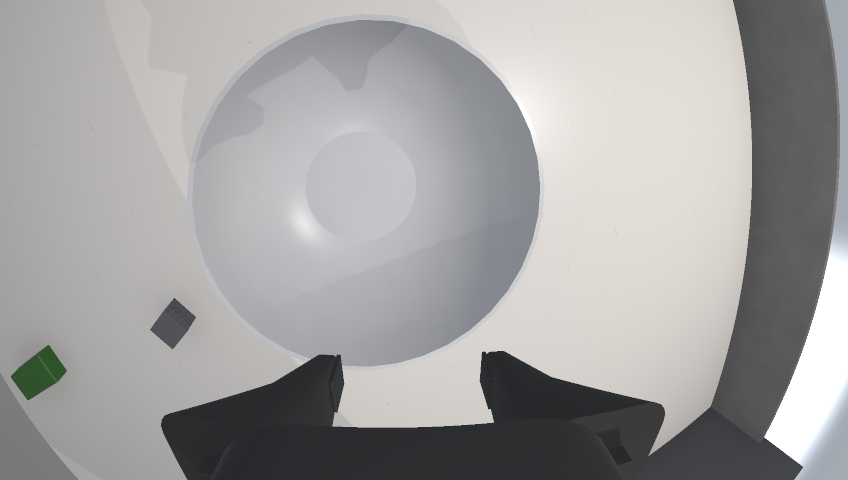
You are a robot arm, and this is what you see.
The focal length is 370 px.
<question>How far must the arm move sideways so the gripper is aligned with the block located at (40, 373)?
A: left 34 cm B: right 34 cm</question>
<answer>A</answer>
<question>gripper-frame offset to the bowl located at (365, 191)?
A: left 3 cm, then down 4 cm, then forward 15 cm B: right 3 cm, then up 4 cm, then forward 15 cm C: right 3 cm, then down 4 cm, then forward 15 cm D: left 3 cm, then up 4 cm, then forward 15 cm</question>
<answer>D</answer>
<question>Determine the left-right offset of the cube located at (173, 323) from the fingertips.
A: right 17 cm B: left 17 cm</question>
<answer>B</answer>
